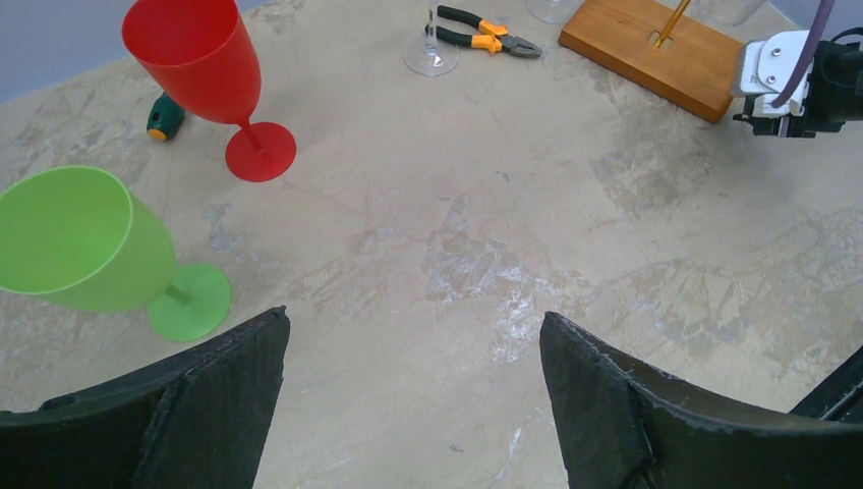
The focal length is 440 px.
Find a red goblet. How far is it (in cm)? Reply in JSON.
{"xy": [187, 40], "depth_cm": 34.7}
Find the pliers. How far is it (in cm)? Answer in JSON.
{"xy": [496, 40], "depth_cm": 52.3}
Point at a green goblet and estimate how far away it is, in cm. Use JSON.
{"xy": [88, 259], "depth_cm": 31.0}
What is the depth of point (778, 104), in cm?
34.5
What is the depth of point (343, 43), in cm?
53.0
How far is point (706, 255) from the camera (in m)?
0.444
